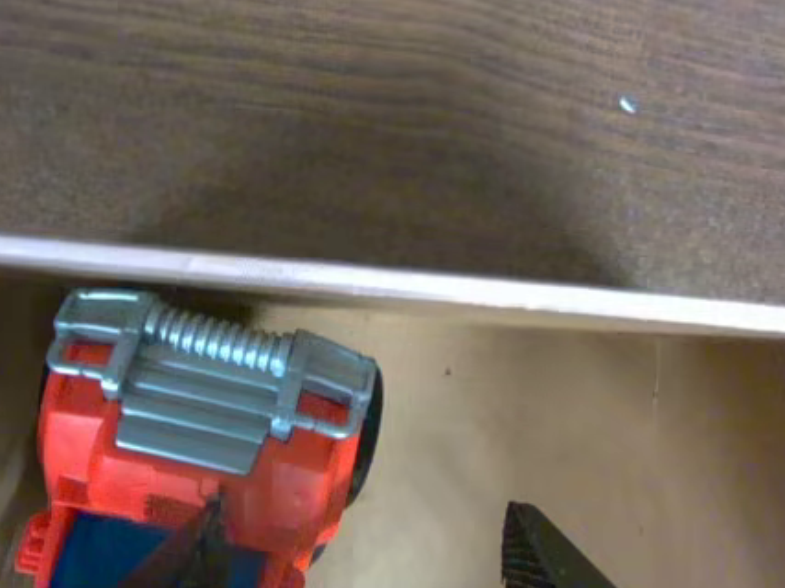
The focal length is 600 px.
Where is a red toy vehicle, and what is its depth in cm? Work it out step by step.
Pixel: (199, 407)
Endpoints: (42, 465), (340, 511)
Size in the image = sqrt((340 - 42)^2 + (511 - 465)^2) = 302 px
Physical size ≈ 5.5 cm
Depth = focal length * physical size / size in the image = 600 * 5.5 / 302 = 10.9 cm
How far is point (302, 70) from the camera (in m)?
0.180
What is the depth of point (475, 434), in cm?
18.3
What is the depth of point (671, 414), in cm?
18.7
